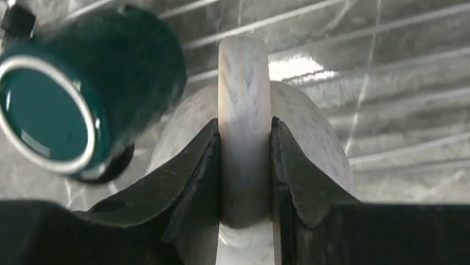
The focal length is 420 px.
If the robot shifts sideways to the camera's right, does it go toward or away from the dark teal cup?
Away from
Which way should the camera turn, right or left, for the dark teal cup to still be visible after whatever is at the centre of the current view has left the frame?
Left
